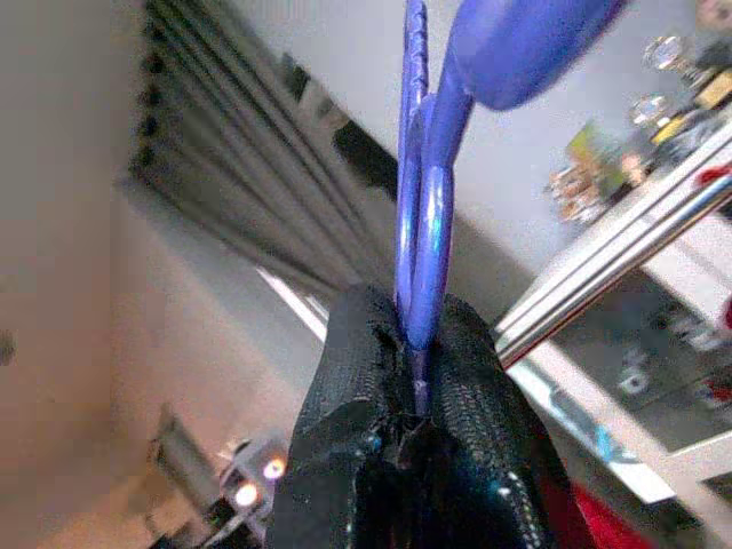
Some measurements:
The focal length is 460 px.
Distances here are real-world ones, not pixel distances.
Pixel x=598, y=167 lies at a distance from pixel x=404, y=185 of about 1.075 metres.
Relative to the camera, pixel x=404, y=185 sits at a depth of 0.082 metres.
Of pixel x=637, y=319 and pixel x=487, y=100, the camera is farther from pixel x=637, y=319.
Relative to the camera, pixel x=323, y=444 sits at a depth of 0.060 metres.
